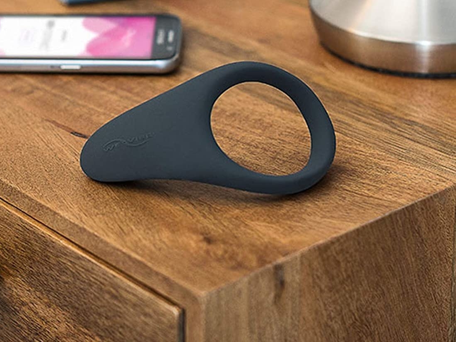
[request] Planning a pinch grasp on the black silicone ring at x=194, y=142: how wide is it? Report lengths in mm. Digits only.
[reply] 45
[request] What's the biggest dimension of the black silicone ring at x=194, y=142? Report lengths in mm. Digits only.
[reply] 105
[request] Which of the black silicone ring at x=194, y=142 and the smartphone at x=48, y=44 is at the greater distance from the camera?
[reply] smartphone
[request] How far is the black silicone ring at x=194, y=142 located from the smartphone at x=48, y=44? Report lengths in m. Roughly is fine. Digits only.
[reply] 0.16
